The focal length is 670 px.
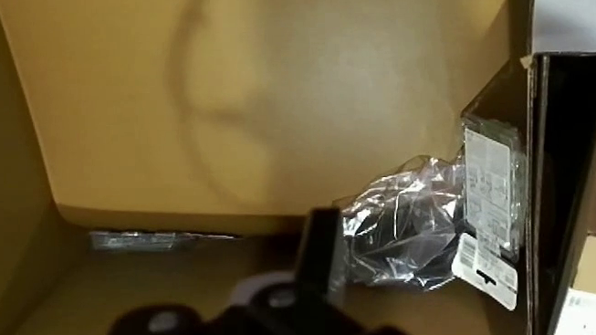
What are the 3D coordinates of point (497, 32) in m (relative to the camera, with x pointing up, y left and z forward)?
(0.127, -0.186, 0.606)

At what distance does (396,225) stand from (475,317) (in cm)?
12.2

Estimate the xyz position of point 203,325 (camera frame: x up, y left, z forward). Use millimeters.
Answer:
(-27, 15, 116)

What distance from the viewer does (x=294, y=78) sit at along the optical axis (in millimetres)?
667

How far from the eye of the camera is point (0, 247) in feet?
2.400

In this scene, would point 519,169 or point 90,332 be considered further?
point 90,332

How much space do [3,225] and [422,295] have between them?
43.6cm

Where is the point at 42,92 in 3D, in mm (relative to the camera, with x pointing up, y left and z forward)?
(77, 259, 740)

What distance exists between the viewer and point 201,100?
70.2 cm

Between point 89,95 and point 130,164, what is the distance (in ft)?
0.274

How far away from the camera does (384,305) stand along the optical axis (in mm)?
699

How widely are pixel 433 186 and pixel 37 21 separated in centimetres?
42.2

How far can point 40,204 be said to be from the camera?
0.791 metres

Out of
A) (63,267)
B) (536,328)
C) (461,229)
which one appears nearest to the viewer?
(536,328)

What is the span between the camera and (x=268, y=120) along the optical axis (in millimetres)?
693

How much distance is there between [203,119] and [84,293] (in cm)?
24.7

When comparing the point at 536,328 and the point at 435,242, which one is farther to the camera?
the point at 435,242

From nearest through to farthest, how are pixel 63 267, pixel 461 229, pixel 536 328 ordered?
pixel 536 328, pixel 461 229, pixel 63 267

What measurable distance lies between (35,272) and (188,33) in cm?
32.5

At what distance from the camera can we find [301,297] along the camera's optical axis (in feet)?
0.388

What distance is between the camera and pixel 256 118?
0.695 metres

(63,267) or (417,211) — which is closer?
(417,211)

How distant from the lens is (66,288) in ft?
2.631
